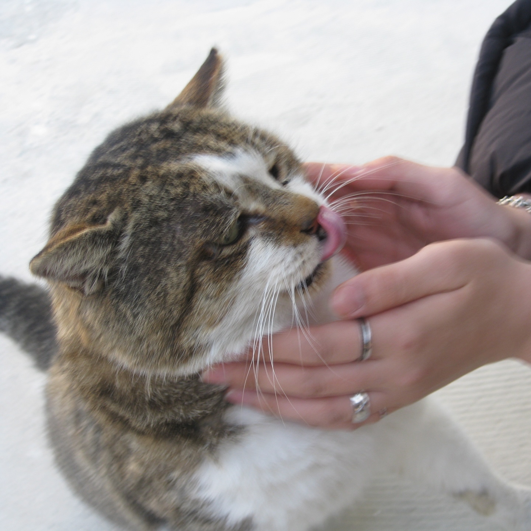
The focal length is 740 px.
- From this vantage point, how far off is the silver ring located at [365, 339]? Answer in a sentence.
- The camera sees the silver ring located at [365, 339] at a depth of 32.0cm.
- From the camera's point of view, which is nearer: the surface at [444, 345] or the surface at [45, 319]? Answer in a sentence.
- Between the surface at [444, 345] and the surface at [45, 319], the one closer to the camera is the surface at [444, 345].
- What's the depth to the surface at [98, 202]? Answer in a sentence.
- The surface at [98, 202] is at a depth of 31.7cm.
